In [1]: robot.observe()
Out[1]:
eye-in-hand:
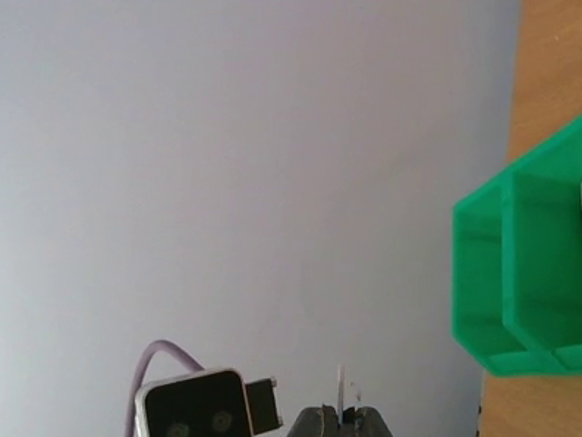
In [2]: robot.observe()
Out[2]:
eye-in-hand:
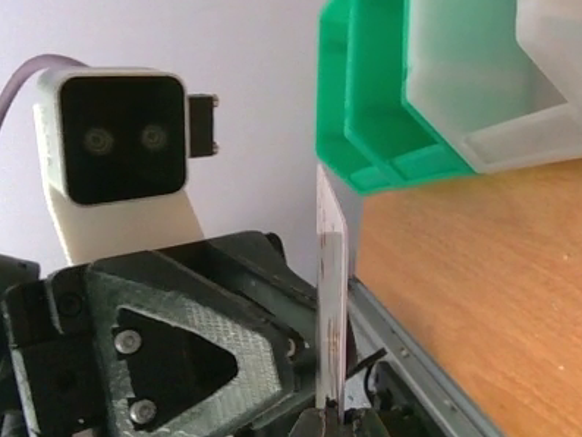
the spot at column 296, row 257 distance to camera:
0.75 m
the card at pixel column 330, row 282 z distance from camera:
0.09 m
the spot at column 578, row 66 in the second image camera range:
0.22 m
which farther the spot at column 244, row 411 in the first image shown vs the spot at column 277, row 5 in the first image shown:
the spot at column 277, row 5 in the first image shown
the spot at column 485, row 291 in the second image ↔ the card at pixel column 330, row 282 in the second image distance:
0.33 m
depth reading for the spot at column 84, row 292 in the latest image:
0.18 m
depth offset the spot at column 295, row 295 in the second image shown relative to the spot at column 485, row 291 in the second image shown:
-0.24 m
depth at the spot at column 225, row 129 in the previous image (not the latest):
0.70 m
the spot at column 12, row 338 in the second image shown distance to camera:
0.18 m
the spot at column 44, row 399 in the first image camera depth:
0.66 m
